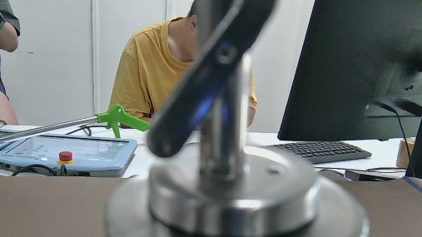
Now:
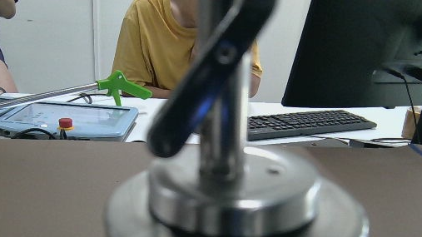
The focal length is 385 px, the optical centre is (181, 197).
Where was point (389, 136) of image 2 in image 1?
[384, 166]
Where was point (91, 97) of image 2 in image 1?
[91, 129]
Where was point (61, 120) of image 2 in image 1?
[61, 154]
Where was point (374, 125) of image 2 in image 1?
[369, 154]
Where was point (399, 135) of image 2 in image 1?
[394, 165]
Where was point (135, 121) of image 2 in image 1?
[134, 153]
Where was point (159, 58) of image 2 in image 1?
[157, 91]
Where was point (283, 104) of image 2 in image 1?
[279, 138]
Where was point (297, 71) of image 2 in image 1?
[292, 106]
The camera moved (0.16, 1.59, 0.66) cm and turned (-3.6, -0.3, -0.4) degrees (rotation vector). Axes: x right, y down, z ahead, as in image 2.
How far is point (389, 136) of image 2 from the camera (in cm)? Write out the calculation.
Match in image 1: (384, 166)
Lens distortion: small
Without the rotation = (384, 166) rotated by (3.6, 0.3, 0.4) degrees = (388, 143)
Shift in y = 143 - 136 = 7 px, too small to triangulate
Estimated depth ≈ 103.6 cm
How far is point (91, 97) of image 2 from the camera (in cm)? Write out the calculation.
Match in image 1: (91, 129)
Lens distortion: small
Without the rotation = (91, 129) rotated by (3.6, 0.3, 0.4) degrees = (93, 103)
Shift in y = 103 - 97 = 6 px, too small to triangulate
Estimated depth ≈ 113.2 cm
